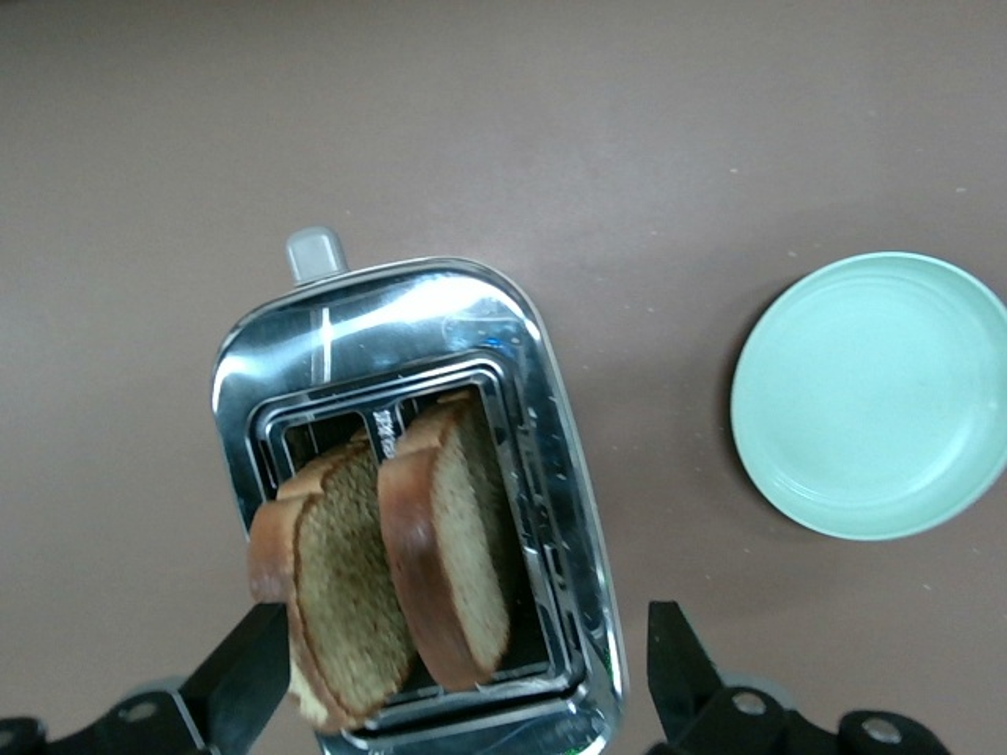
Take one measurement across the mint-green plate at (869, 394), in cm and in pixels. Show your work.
Actual size ≈ 19.9 cm
Edge pixels: (869, 254), (869, 538)
Size in the image = 538 - 254 = 284 px
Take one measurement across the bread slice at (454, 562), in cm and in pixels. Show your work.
Actual size ≈ 11.0 cm
Edge pixels: (422, 413), (481, 683)
Size in the image = √((481 - 422)² + (683 - 413)²) = 276 px
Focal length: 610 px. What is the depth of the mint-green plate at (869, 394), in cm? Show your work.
Distance = focal length · actual size / size in the image = 610 · 19.9 / 284 = 42.7 cm
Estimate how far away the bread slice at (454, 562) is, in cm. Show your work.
Distance = focal length · actual size / size in the image = 610 · 11.0 / 276 = 24.3 cm
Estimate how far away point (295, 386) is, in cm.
25.8
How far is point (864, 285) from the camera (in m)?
0.413
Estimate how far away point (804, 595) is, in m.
0.459
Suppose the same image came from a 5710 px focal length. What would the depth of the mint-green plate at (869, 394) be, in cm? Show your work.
Distance = focal length · actual size / size in the image = 5710 · 19.9 / 284 = 400.1 cm
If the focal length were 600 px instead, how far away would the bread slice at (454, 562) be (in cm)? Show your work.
Distance = focal length · actual size / size in the image = 600 · 11.0 / 276 = 23.9 cm
